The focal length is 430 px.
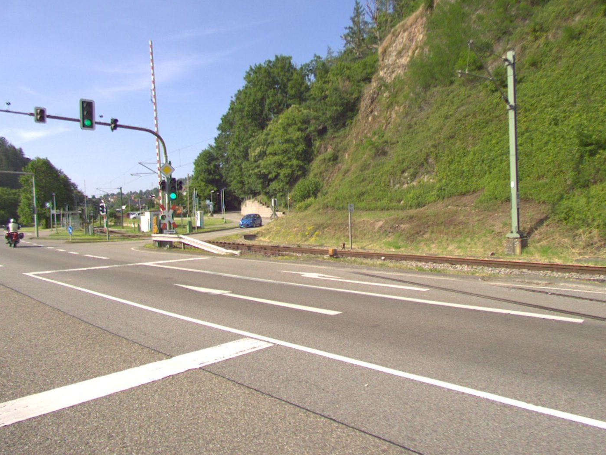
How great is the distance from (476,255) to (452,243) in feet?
6.08

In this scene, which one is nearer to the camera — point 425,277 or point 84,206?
point 425,277

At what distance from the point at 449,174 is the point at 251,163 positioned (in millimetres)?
53045

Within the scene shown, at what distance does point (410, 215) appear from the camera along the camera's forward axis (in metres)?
26.0

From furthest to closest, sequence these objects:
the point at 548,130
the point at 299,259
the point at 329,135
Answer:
the point at 329,135 → the point at 548,130 → the point at 299,259

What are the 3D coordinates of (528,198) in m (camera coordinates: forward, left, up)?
(19.98, -10.21, 1.26)

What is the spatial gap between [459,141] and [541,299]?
20169 mm

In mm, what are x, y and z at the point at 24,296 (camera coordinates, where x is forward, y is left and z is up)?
(10101, 6585, -1576)

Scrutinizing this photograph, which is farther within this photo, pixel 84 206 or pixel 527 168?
pixel 84 206

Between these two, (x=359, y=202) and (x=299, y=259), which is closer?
(x=299, y=259)

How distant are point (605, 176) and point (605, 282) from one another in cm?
889

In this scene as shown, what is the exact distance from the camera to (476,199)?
2311cm

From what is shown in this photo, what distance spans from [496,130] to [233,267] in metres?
18.2

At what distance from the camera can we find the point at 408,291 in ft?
33.0

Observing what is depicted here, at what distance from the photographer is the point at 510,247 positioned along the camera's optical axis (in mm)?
17093

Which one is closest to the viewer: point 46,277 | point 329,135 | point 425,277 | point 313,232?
point 425,277

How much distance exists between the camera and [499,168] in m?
23.1

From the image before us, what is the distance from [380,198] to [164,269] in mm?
17667

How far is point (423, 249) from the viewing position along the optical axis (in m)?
20.8

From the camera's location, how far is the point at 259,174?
2939 inches

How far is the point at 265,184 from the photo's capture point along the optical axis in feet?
248

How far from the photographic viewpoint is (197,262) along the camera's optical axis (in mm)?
18616

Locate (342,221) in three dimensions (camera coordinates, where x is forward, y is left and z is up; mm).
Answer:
(29147, -2622, 404)
